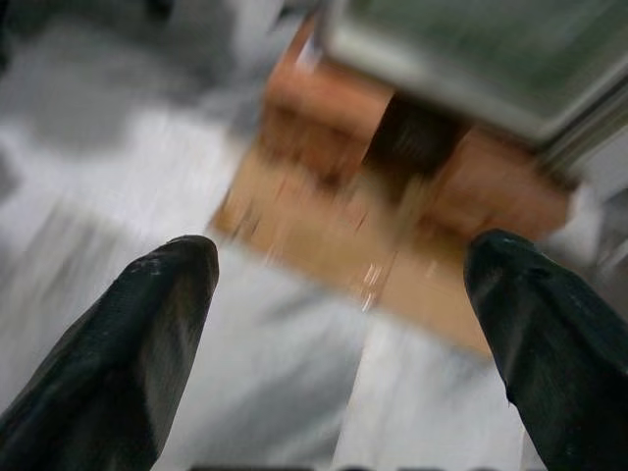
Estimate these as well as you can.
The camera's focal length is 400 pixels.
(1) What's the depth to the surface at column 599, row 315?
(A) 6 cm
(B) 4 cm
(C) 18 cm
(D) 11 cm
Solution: A
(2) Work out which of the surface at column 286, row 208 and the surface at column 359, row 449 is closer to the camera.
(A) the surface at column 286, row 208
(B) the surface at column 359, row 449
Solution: B
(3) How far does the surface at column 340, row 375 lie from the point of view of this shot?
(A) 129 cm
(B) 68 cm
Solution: B
